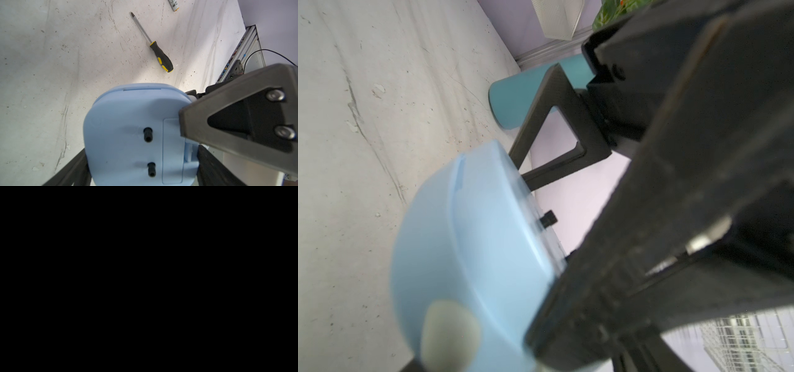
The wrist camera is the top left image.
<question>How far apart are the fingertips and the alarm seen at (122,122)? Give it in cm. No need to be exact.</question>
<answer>The fingertips are 4 centimetres from the alarm seen at (122,122).</answer>
